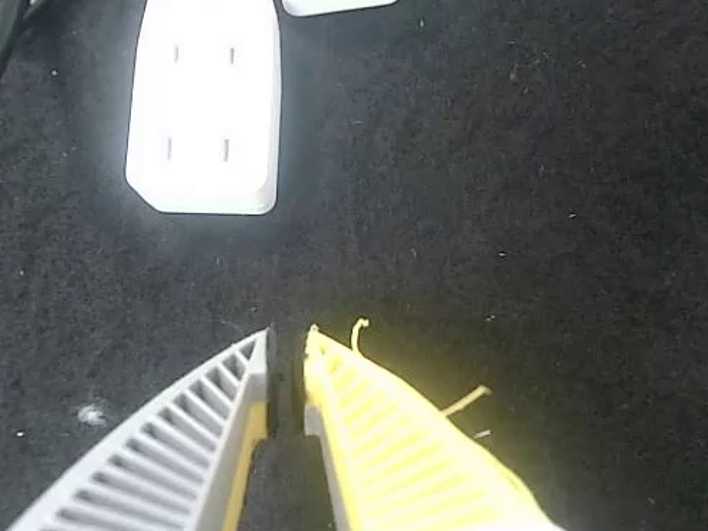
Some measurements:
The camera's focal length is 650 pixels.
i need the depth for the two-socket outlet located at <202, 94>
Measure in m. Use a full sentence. Relative to the camera, the two-socket outlet located at <202, 94> sits at a depth of 0.138 m.
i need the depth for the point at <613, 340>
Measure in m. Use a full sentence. Relative to the camera, the point at <613, 340> sits at a depth of 0.148 m.
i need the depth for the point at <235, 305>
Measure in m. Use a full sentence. Relative to the camera, the point at <235, 305> sits at a depth of 0.148 m.
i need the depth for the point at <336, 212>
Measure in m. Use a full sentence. Relative to the camera, the point at <336, 212> sits at a depth of 0.153 m.
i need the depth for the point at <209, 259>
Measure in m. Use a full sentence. Relative to the camera, the point at <209, 259> sits at a depth of 0.150 m.
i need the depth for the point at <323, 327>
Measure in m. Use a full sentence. Relative to the camera, the point at <323, 327> sits at a depth of 0.147 m.
